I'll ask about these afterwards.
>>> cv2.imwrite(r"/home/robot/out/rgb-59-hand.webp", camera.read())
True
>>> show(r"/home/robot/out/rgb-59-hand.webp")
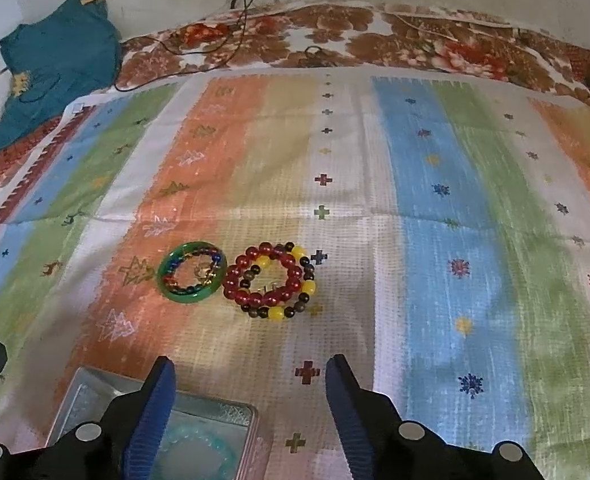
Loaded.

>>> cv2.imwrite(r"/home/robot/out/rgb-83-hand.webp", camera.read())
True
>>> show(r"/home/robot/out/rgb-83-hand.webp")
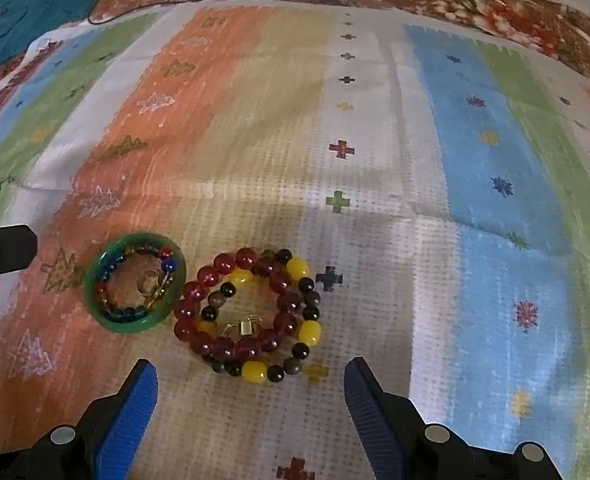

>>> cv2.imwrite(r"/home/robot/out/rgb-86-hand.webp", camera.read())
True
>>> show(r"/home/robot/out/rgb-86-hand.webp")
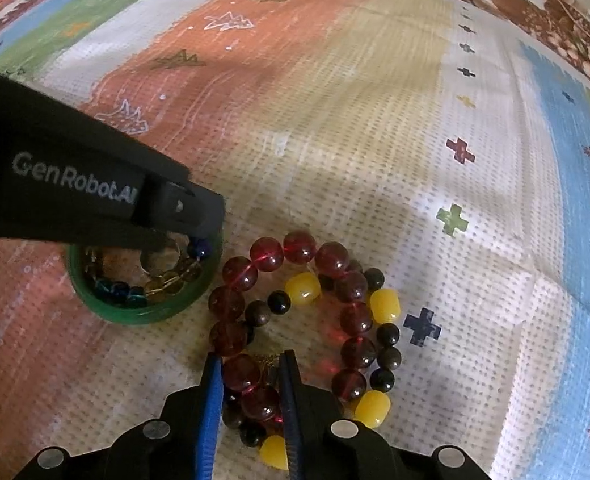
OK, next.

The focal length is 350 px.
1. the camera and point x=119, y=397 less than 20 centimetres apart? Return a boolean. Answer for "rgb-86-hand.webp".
true
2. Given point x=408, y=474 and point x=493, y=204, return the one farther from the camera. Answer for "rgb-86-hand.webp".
point x=493, y=204
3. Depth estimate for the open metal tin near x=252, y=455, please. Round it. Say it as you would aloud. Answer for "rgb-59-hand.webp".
seventeen centimetres
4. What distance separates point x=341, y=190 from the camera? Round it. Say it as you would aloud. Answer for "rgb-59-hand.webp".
forty centimetres
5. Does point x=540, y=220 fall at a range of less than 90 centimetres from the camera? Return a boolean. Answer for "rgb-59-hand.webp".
true
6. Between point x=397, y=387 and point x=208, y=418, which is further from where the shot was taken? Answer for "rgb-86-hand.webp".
point x=397, y=387
